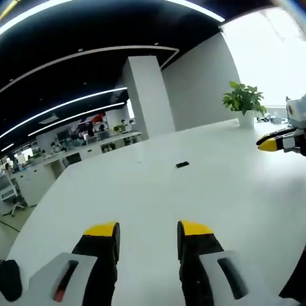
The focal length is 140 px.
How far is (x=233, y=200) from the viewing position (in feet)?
0.668

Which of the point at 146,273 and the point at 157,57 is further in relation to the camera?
the point at 157,57

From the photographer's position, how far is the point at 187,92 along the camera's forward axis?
3227 mm

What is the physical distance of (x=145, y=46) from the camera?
228.7 centimetres

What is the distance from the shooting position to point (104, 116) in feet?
16.324

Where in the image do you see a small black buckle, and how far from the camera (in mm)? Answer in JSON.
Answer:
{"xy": [182, 165], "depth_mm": 422}

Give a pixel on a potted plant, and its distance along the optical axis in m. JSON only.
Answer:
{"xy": [242, 101], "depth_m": 0.790}

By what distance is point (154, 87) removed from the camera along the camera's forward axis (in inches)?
111.15

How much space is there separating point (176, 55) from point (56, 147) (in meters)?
4.963

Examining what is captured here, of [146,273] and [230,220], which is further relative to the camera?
[230,220]

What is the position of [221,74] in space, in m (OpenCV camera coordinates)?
(1.418, -1.620, 2.170)

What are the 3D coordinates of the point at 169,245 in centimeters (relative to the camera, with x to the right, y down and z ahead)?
(2.5, 12.5, 15.1)

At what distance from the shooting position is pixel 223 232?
0.479ft

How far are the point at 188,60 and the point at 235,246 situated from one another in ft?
11.971

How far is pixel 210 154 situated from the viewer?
46.1 centimetres

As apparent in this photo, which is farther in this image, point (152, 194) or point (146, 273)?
point (152, 194)

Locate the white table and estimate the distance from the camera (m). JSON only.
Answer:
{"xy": [144, 192], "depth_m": 0.315}

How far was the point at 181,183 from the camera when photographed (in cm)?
31.6

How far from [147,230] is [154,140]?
35.36 inches

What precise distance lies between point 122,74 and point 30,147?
4758 mm
